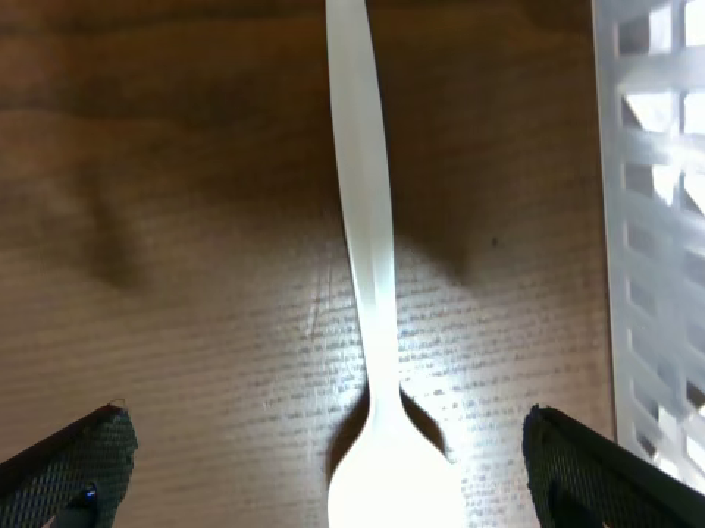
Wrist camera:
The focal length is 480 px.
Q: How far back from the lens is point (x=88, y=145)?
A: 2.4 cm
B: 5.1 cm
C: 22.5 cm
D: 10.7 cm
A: D
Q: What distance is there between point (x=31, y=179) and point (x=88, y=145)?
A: 1.7 cm
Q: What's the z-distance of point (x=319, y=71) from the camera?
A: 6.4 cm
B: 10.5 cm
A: B
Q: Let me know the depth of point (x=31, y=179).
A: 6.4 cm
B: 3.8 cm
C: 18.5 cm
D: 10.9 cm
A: D
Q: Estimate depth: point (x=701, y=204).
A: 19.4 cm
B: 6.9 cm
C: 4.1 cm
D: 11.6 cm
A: D
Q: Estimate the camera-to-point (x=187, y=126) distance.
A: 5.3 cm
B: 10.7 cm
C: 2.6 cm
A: B
